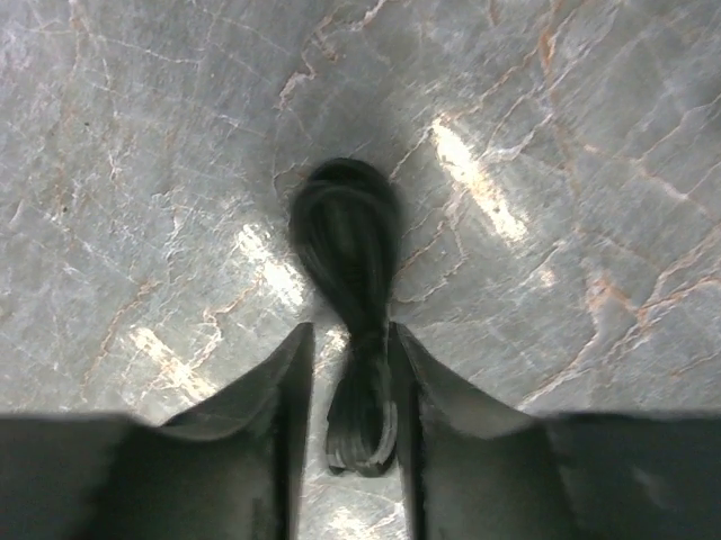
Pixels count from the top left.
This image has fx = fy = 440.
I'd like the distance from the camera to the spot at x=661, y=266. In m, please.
0.147 metres

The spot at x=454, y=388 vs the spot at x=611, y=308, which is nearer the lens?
The spot at x=454, y=388

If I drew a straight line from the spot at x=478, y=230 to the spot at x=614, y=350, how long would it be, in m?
0.069 metres

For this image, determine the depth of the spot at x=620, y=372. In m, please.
0.161 metres

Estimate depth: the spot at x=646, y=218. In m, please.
0.142 metres

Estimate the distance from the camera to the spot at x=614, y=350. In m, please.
0.158 metres

